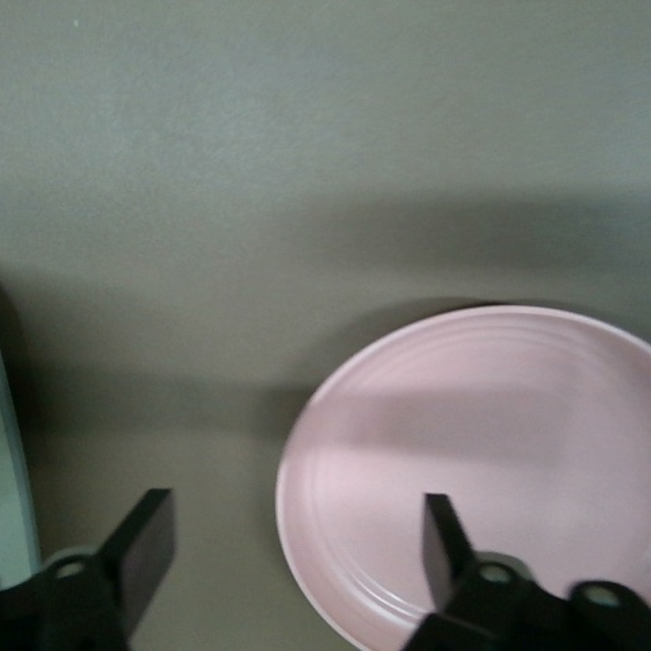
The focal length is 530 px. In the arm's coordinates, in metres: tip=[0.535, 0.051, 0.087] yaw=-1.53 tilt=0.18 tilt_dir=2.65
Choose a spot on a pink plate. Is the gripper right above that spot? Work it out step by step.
Pink plate: pixel (511, 469)
Where the gripper would land: (324, 424)
Offset right in the picture ≈ 0.089 m
Offset up in the picture ≈ -0.028 m
Picture right, in the arm's axes = (cos(yaw), sin(yaw)) = (cos(-1.53), sin(-1.53)) = (0.041, -0.999)
Picture up, in the arm's axes = (-sin(yaw), cos(yaw)) = (0.999, 0.041)
Move = offset right × picture right + offset up × picture up = 0.089 × (0.041, -0.999) + (-0.028) × (0.999, 0.041) = (-0.024, -0.090) m
Target = tip + move = (0.535, 0.051) + (-0.024, -0.090) = (0.511, -0.039) m
Length of the move = √((-0.024)² + (-0.090)²) = 0.093 m
Lined up (within 0.02 m)? 0.093 ≥ 0.02, so no
